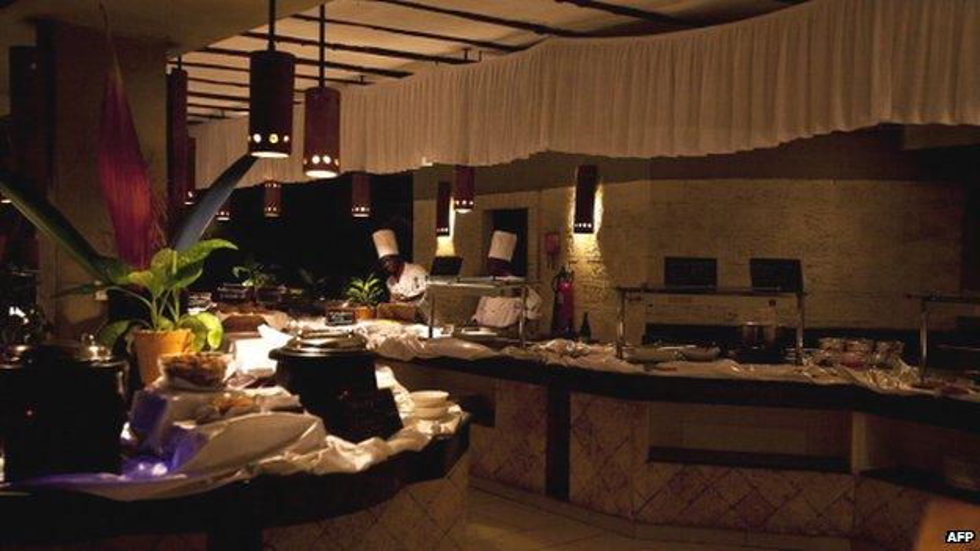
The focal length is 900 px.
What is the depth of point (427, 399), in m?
3.570
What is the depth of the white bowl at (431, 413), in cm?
346.8
